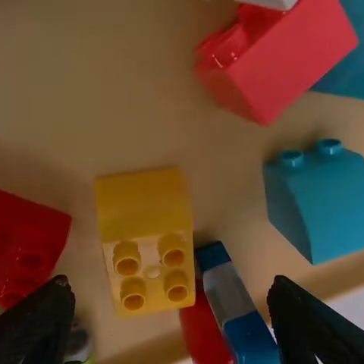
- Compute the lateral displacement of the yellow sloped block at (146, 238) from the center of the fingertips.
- Left: 0.8cm.
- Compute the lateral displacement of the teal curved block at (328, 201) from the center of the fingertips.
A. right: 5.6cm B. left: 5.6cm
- A
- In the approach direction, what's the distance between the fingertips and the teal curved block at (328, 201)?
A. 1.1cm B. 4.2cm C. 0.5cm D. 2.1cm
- D
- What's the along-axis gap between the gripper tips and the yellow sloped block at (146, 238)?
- 1.1cm.
